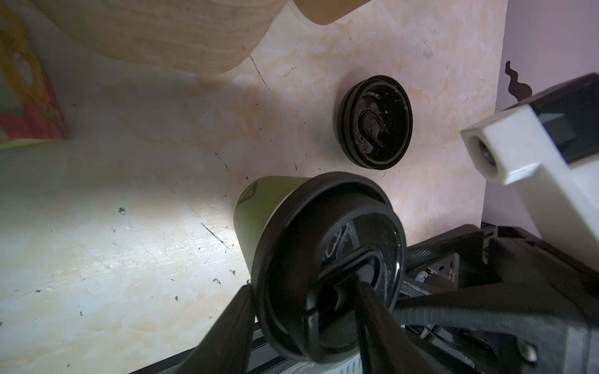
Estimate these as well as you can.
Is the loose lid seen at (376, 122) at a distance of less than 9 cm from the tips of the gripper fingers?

no

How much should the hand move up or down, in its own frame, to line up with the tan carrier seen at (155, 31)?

up by 9.9 cm

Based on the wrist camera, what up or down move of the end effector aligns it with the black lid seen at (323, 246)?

up by 2.9 cm

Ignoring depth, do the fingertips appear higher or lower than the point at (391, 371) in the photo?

higher

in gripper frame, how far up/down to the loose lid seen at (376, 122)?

up by 3.5 cm

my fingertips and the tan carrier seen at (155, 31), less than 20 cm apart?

yes

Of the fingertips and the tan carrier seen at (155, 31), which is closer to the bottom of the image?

the fingertips

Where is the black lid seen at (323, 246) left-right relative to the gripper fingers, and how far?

right by 0.8 cm

